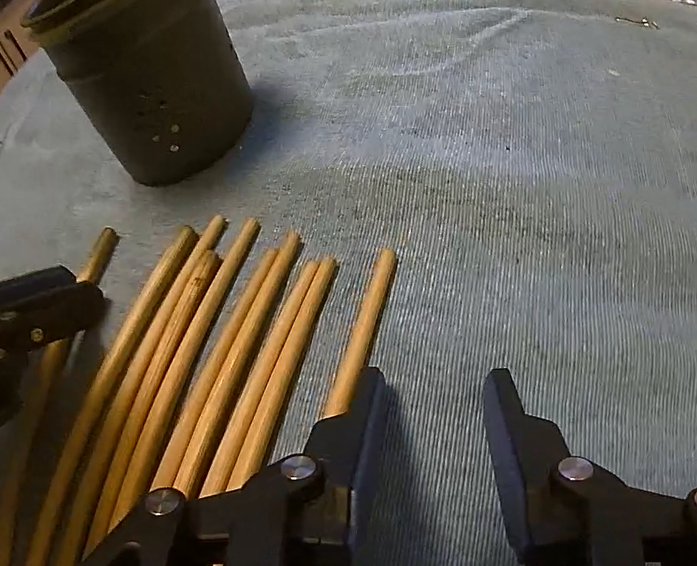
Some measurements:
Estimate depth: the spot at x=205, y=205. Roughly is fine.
18 centimeters, roughly.

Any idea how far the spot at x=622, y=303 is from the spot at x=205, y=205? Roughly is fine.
About 16 centimeters apart.

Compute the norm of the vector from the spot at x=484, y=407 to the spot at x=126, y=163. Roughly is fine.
My estimate is 18 centimeters.

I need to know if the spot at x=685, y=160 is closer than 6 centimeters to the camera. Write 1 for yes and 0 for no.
0

